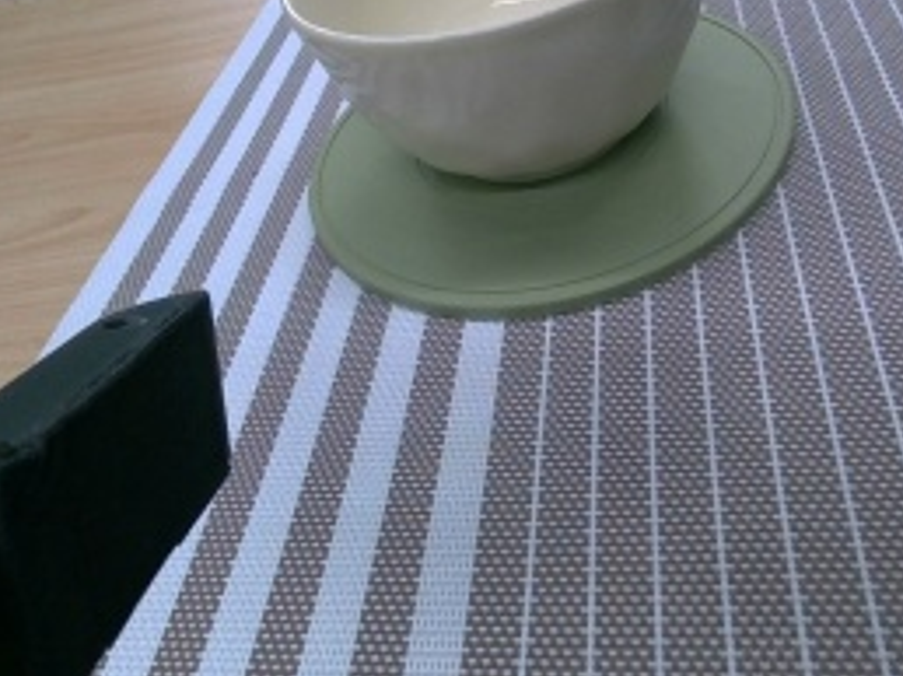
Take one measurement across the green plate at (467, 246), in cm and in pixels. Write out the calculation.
True size ≈ 14.4 cm
Opposite edges: (327, 246), (791, 123)
Size in the image = √((791 - 327)² + (246 - 123)²) = 480 px
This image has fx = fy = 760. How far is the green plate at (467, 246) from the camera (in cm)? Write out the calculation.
Distance = focal length · true size / size in the image = 760 · 14.4 / 480 = 22.8 cm
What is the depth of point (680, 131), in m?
0.234
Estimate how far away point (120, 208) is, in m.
0.284
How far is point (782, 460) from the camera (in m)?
0.159
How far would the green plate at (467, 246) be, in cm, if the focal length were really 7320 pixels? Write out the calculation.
Distance = focal length · true size / size in the image = 7320 · 14.4 / 480 = 219.6 cm
